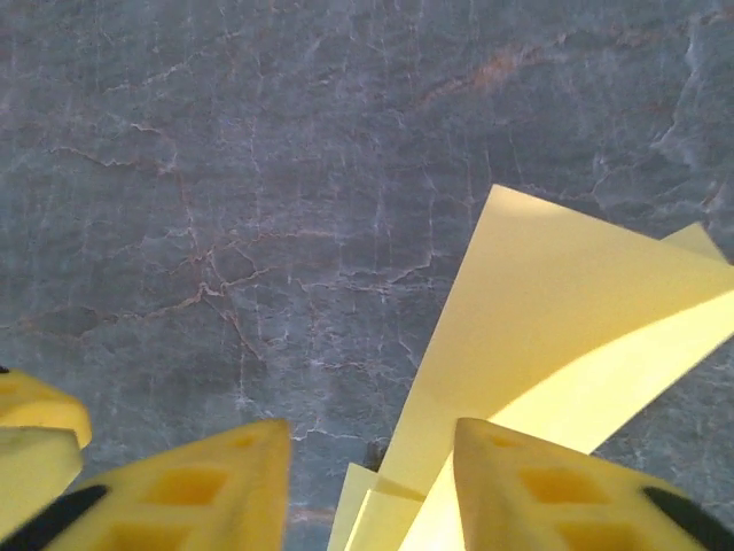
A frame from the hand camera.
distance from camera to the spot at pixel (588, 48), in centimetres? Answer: I'd say 15.5 centimetres.
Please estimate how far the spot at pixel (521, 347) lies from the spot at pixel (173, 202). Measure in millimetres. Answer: Straight line: 173 millimetres.
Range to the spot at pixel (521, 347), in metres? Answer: Roughly 0.135 metres from the viewpoint.
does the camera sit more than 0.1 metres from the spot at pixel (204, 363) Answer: yes
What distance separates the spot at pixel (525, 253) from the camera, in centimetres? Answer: Roughly 14.1 centimetres.
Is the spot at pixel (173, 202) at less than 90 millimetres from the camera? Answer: no
